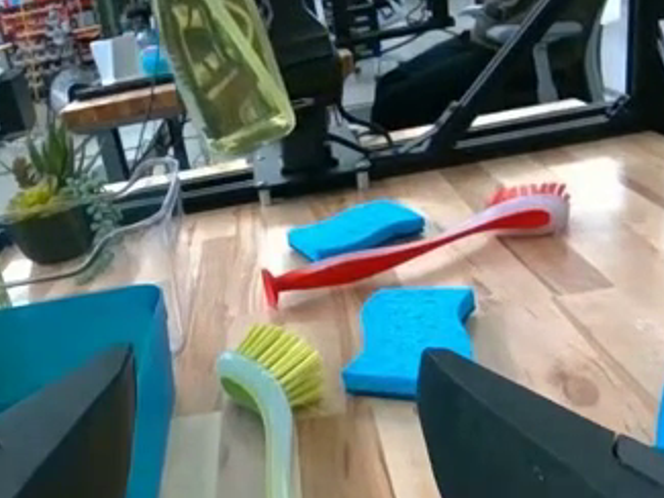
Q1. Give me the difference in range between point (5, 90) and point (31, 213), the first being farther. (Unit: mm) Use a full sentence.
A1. Along the optical axis, point (5, 90) is offset behind point (31, 213) by 3774 mm.

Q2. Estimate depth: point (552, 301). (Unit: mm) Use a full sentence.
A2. From the viewpoint of this photo, point (552, 301) is 477 mm away.

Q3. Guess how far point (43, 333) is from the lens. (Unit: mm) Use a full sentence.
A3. From the look of it, point (43, 333) is 429 mm from the camera.

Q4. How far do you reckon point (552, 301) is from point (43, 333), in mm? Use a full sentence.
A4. The distance from point (552, 301) to point (43, 333) is 349 mm.

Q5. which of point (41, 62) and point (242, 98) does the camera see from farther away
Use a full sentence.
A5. In this photo, of point (41, 62) and point (242, 98), the more distant one is point (41, 62).

